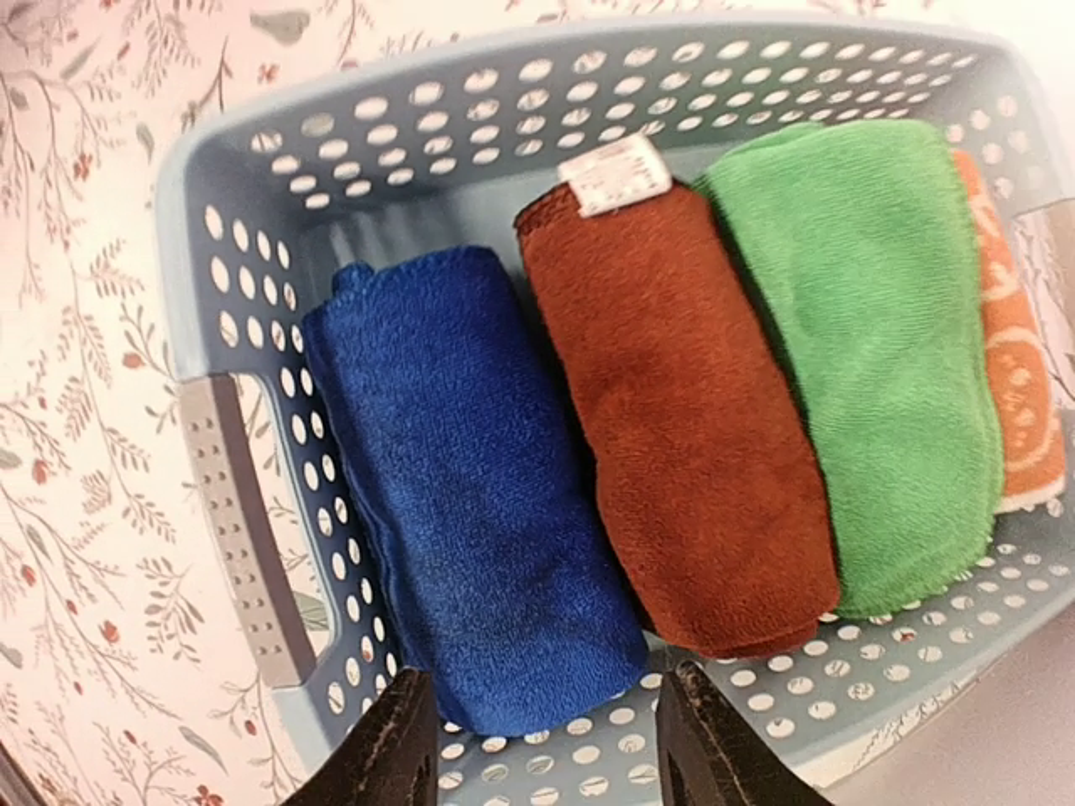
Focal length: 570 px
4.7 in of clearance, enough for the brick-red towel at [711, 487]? Yes.
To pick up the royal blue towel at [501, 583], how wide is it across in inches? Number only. 2.4
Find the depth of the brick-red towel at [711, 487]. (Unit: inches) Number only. 5.9
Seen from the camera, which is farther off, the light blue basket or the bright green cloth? light blue basket
